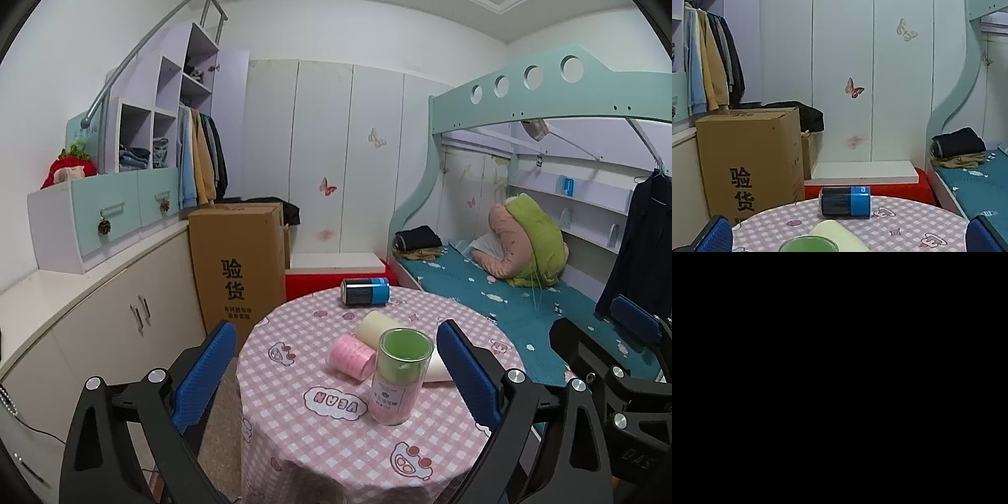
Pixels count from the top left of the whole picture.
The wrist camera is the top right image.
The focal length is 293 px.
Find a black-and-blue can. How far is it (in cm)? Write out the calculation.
Location: (844, 201)
Edge pixels: (819, 203), (870, 202)
Size in pixels = sqrt((870 - 819)^2 + (203 - 202)^2) = 51 px
True size ≈ 10.9 cm
Distance from the camera = focal length * true size / size in pixels = 293 * 10.9 / 51 = 62.6 cm
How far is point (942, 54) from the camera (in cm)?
179.5
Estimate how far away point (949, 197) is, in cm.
139.7
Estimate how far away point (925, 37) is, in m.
1.774
